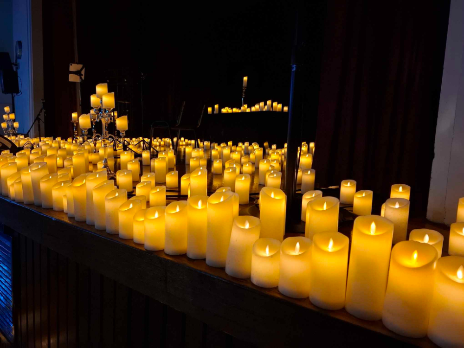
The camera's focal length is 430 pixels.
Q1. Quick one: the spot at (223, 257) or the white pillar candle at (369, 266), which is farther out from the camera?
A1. The spot at (223, 257).

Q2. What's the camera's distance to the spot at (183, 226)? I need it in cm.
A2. 96.7 cm.

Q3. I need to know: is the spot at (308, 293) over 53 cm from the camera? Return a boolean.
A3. True

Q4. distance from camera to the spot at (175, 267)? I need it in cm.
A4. 93.5 cm.

